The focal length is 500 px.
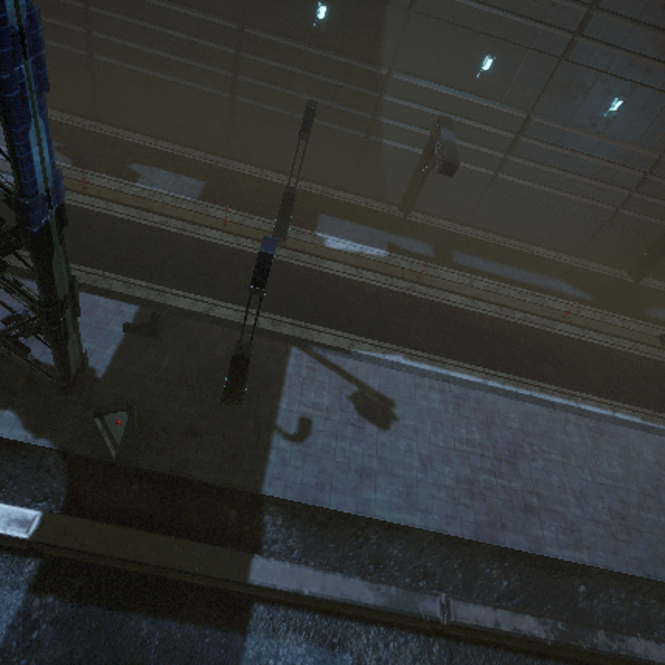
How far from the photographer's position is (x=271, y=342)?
16574 mm

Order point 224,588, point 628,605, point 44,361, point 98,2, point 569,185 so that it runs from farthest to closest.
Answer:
point 569,185
point 98,2
point 628,605
point 44,361
point 224,588

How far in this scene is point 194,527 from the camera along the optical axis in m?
13.5

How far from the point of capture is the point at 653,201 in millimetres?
21799

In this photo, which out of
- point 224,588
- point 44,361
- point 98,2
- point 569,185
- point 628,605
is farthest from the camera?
point 569,185

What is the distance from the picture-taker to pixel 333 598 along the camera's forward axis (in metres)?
12.9

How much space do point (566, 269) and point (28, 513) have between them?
75.0 ft

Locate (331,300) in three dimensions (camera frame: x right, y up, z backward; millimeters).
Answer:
(-33, 1280, -18465)

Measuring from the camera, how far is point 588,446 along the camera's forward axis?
17.4m

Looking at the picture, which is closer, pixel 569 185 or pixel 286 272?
pixel 286 272

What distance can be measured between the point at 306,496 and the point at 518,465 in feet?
22.6

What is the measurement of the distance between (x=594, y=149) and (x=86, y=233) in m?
20.4

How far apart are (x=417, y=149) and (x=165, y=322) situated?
511 inches

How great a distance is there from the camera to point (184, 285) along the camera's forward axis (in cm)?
1710

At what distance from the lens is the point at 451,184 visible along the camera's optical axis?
22347 mm

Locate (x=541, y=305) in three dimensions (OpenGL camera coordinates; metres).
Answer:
(9.03, 1.29, -21.56)

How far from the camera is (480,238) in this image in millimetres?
23552

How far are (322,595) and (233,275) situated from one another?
10.4 m

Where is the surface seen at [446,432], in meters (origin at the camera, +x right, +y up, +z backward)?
(3.60, -3.05, -16.22)

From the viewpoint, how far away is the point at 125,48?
18837 millimetres

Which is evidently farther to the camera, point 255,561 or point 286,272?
point 286,272

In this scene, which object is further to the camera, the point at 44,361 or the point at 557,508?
the point at 557,508

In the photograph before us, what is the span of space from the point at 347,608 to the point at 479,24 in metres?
19.1
